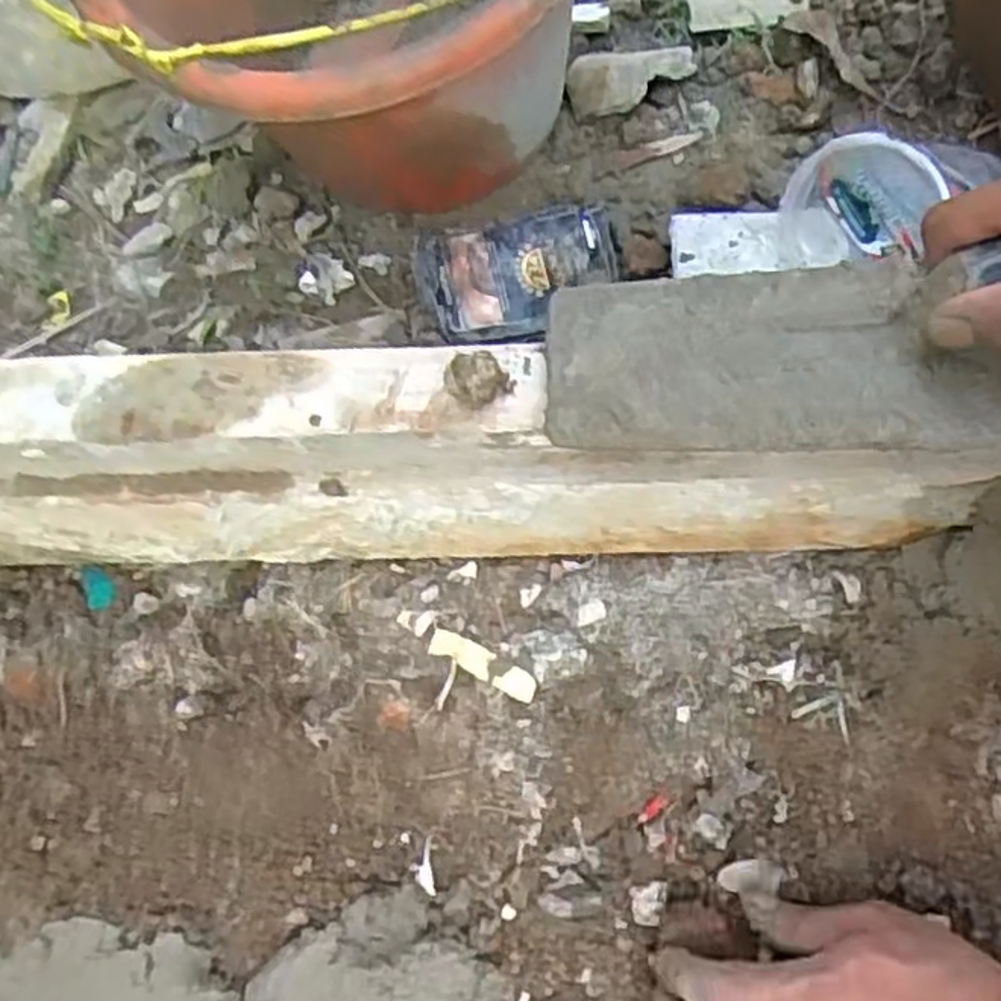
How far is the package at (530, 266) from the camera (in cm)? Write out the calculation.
Endpoints: (422, 298), (620, 256)
Actual size ≈ 11.8 cm
Apparent size = √((620 - 422)² + (298 - 256)²) = 202 px
Focal length ≈ 980 px
Distance from the camera = focal length × actual size / apparent size = 980 × 11.8 / 202 = 57.2 cm
